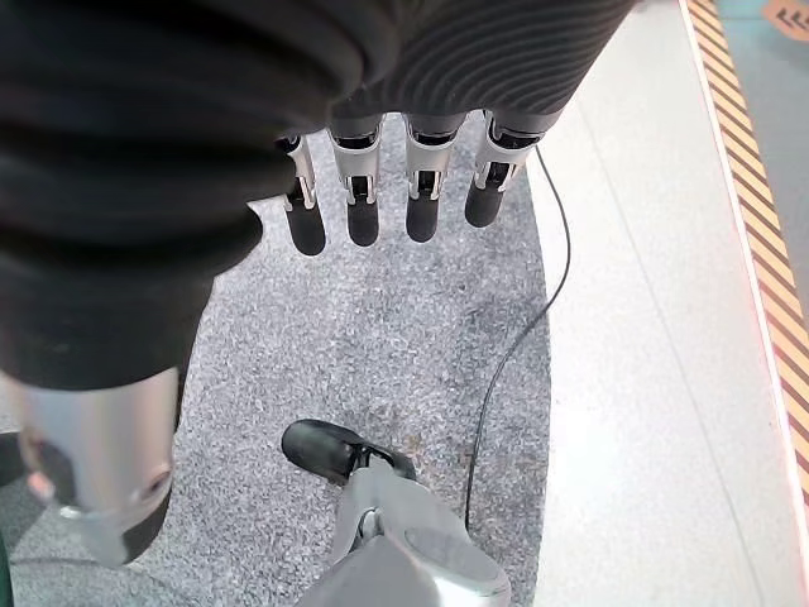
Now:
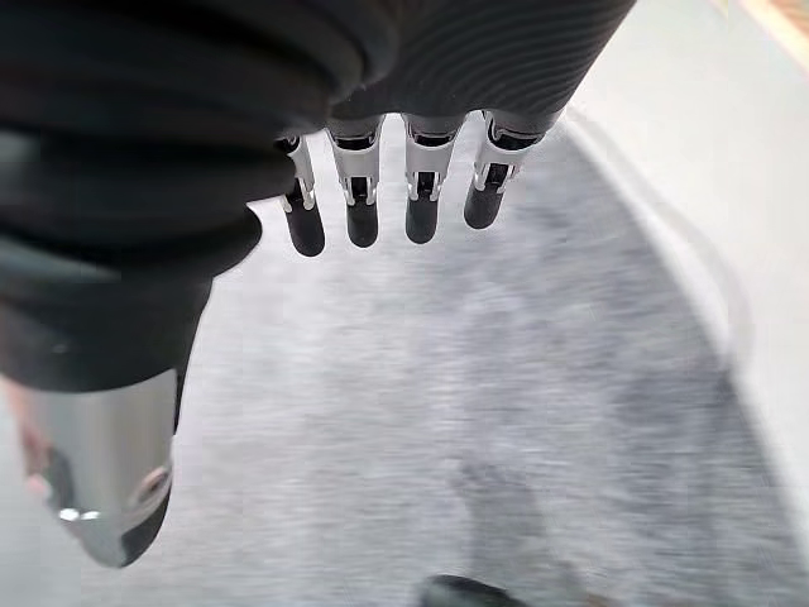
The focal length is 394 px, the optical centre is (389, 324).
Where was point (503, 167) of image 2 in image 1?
on the gripper
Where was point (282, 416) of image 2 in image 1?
hidden
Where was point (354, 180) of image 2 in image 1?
on the gripper
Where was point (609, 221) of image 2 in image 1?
hidden
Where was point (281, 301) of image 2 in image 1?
hidden
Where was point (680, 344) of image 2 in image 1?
[535, 283]
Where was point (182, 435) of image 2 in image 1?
hidden
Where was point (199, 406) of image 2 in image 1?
hidden
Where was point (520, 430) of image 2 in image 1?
[405, 331]
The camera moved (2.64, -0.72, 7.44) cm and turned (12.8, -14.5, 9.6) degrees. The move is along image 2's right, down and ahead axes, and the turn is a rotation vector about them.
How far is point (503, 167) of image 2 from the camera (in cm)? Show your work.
Match in image 1: it moves with the camera, so can't triangulate
Depth ≈ 16.1 cm
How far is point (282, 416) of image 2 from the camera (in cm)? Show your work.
Match in image 1: hidden, so can't triangulate
Depth ≈ 60.6 cm
